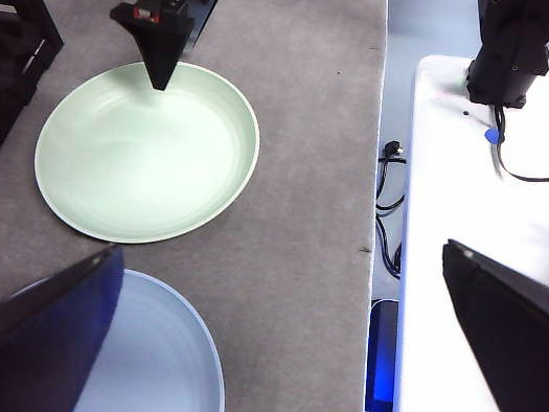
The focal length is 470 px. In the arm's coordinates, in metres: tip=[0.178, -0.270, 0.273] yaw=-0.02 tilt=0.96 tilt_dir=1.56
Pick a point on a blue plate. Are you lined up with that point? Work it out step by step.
Blue plate: at (166, 361)
Going straight down, the gripper lands at: (291, 399)
Error right in the picture: about -0.093 m
Error up in the picture: about 0.024 m
Picture right, in the arm's axes = (cos(yaw), sin(yaw)) = (cos(-0.02), sin(-0.02)) = (1.000, -0.020)
Picture up, in the arm's axes = (-sin(yaw), cos(yaw)) = (0.020, 1.000)
Move = error right * picture right + error up * picture up = -0.093 * (1.000, -0.020) + 0.024 * (0.020, 1.000) = (-0.093, 0.026) m
New position = tip + move = (0.178, -0.270) + (-0.093, 0.026) = (0.085, -0.244) m
Length of the move = sqrt((-0.093)^2 + 0.026^2) = 0.097 m
Lined up (within 0.02 m)? 0.097 >= 0.02, so no
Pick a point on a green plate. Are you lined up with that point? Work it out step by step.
Green plate: at (145, 156)
Going straight down, the gripper lands at: (291, 399)
Error right in the picture: about -0.137 m
Error up in the picture: about 0.207 m
Picture right, in the arm's axes = (cos(yaw), sin(yaw)) = (cos(-0.02), sin(-0.02)) = (1.000, -0.020)
Picture up, in the arm's axes = (-sin(yaw), cos(yaw)) = (0.020, 1.000)
Move = error right * picture right + error up * picture up = -0.137 * (1.000, -0.020) + 0.207 * (0.020, 1.000) = (-0.133, 0.210) m
New position = tip + move = (0.178, -0.270) + (-0.133, 0.210) = (0.045, -0.060) m
Length of the move = sqrt((-0.133)^2 + 0.210^2) = 0.249 m
Lined up (within 0.02 m)? 0.249 >= 0.02, so no
